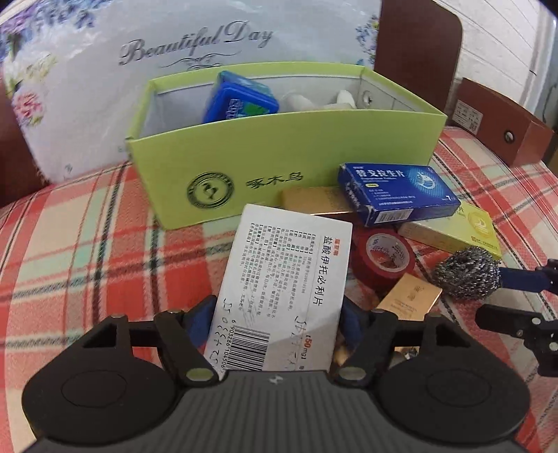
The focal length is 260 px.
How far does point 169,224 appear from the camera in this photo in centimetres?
19.7

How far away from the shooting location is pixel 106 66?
19.2cm

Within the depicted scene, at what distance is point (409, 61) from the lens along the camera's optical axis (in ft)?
0.985

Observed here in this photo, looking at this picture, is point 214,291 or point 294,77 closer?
point 214,291

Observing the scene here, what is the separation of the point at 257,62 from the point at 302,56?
58 millimetres

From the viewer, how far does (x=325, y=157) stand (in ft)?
0.643

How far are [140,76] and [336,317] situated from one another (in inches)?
11.85

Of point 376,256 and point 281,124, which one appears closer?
point 281,124

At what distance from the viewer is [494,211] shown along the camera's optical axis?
0.252 meters

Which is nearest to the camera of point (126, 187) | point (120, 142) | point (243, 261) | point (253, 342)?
point (253, 342)

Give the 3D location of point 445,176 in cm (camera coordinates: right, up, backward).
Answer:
(22.5, 7.8, -28.2)

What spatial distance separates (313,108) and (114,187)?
0.823ft

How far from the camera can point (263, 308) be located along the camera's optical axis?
0.129 meters

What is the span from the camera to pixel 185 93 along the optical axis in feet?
0.837

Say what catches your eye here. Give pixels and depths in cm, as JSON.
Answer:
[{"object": "green cardboard box", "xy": [279, 167], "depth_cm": 19.0}, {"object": "red tape roll", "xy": [382, 254], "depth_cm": 20.1}, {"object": "flat white printed medicine box", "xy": [286, 289], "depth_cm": 13.4}]

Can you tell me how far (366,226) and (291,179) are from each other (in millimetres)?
70

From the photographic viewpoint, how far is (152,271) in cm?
17.8

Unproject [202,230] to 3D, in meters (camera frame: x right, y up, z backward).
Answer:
(-0.059, 0.004, -0.205)
